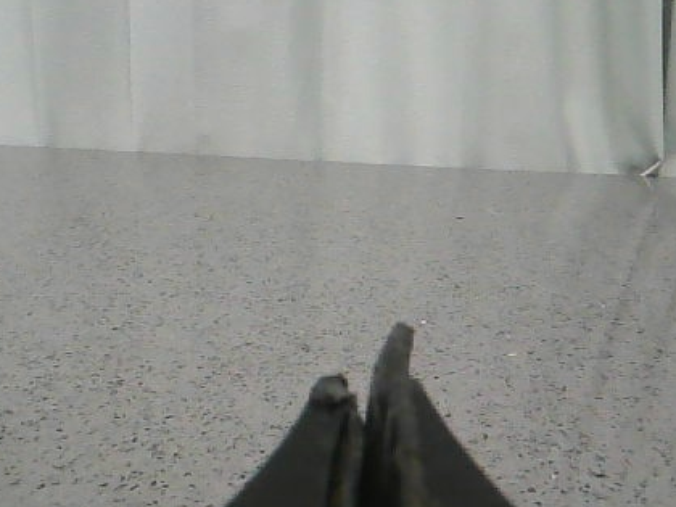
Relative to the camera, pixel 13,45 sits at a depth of 30 inches.
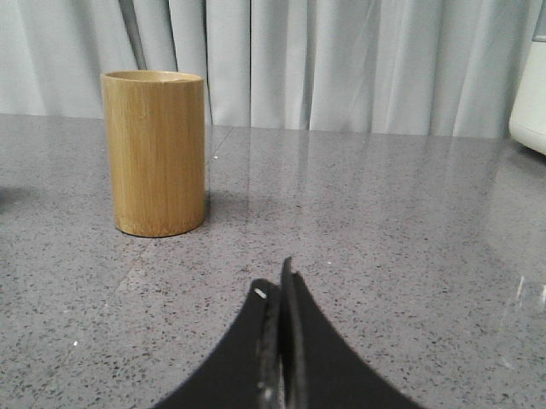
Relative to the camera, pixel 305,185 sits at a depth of 19 inches.
